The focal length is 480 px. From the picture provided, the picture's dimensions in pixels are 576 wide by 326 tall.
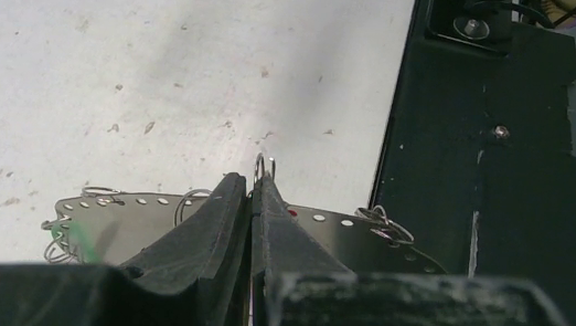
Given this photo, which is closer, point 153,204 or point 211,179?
point 153,204

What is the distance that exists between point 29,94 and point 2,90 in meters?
0.020

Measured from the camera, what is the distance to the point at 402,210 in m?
0.312

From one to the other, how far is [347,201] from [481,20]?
0.219 metres

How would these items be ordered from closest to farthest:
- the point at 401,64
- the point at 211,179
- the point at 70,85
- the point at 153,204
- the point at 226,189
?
1. the point at 226,189
2. the point at 153,204
3. the point at 211,179
4. the point at 70,85
5. the point at 401,64

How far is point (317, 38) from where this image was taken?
0.390 m

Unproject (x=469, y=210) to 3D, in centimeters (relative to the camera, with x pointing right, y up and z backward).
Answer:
(11.7, -3.0, -31.6)

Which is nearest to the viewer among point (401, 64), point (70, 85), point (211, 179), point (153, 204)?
point (153, 204)

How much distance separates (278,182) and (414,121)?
0.115 meters

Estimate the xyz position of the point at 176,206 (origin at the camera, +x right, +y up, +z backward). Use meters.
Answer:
(-0.041, -0.015, -0.173)

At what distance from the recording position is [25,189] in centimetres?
29.3

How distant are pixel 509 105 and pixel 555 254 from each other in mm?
119

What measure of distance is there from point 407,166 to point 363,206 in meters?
0.046

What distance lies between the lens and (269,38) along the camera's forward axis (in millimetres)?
385

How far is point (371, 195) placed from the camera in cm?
31.6

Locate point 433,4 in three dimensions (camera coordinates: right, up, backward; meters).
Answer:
(0.127, 0.138, -0.413)

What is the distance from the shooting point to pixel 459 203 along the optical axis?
0.318 meters

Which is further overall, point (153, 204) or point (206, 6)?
point (206, 6)

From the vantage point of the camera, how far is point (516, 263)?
0.299m

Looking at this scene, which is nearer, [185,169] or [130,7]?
[185,169]

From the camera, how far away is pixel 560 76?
0.391 meters

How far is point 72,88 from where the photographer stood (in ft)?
1.111

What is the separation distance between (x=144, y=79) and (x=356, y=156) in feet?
0.545
